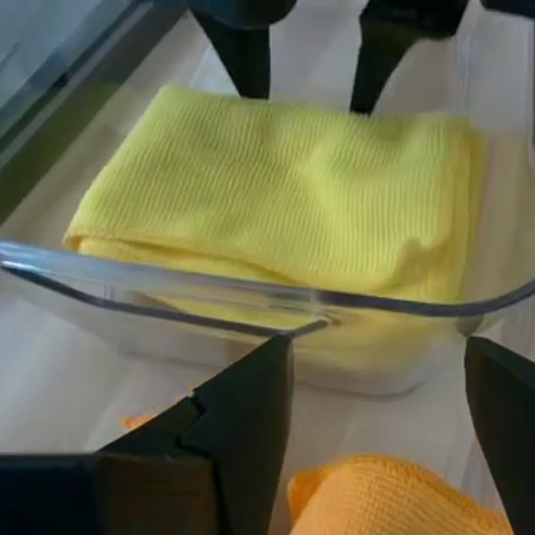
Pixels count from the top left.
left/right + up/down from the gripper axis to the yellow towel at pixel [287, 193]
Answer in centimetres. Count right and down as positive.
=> (-2.8, -2.2)
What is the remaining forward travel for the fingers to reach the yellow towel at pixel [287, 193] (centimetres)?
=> 7.8
